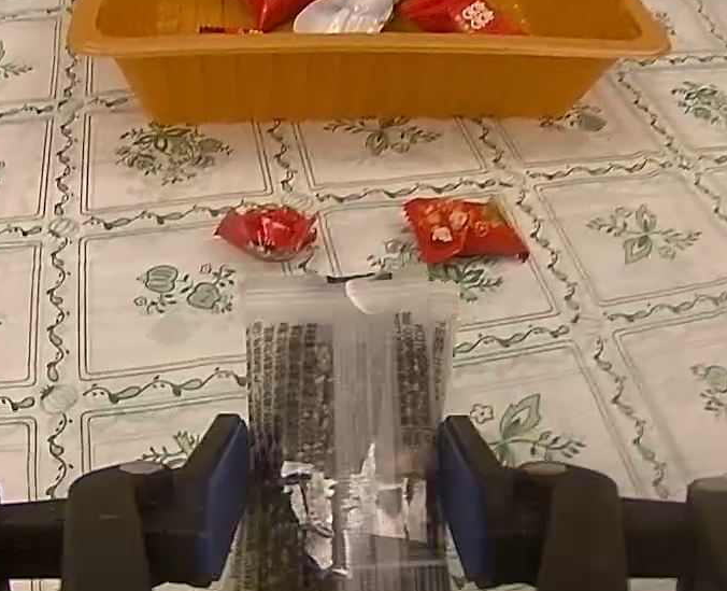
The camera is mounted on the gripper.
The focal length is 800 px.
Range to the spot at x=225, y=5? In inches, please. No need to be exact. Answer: roughly 17 inches
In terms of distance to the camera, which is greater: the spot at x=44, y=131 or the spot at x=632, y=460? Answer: the spot at x=44, y=131
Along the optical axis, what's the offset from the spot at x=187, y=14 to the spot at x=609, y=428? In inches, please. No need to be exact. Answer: roughly -6 inches
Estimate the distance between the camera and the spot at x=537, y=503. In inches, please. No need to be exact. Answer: roughly 4 inches
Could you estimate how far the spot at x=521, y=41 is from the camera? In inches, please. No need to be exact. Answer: roughly 13 inches
